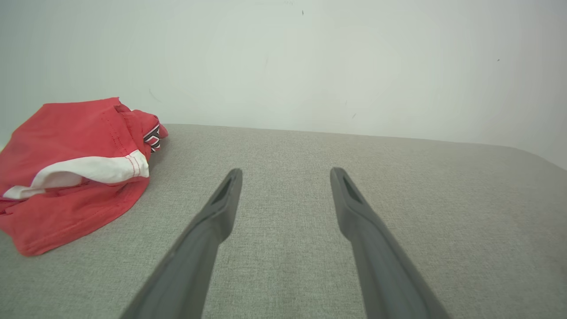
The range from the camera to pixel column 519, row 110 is 66.0 cm.
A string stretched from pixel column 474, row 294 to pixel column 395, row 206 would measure 11.8 cm.
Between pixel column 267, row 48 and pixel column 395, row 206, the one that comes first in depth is pixel column 395, row 206.
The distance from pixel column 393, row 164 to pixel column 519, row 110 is 67.8 cm.
